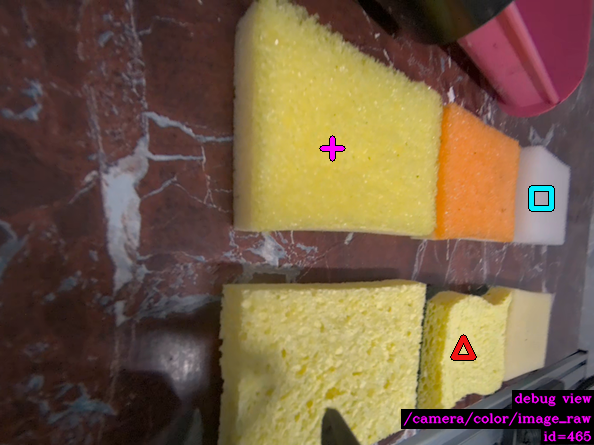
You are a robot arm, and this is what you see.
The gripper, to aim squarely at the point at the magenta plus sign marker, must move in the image up.
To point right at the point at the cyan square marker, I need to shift 23.2 centimetres right and 2.1 centimetres up.
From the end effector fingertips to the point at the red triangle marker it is 15.7 centimetres.
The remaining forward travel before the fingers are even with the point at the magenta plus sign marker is 5.7 centimetres.
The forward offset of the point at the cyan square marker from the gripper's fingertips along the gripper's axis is 17.4 centimetres.
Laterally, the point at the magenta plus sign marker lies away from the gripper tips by 2.8 centimetres right.
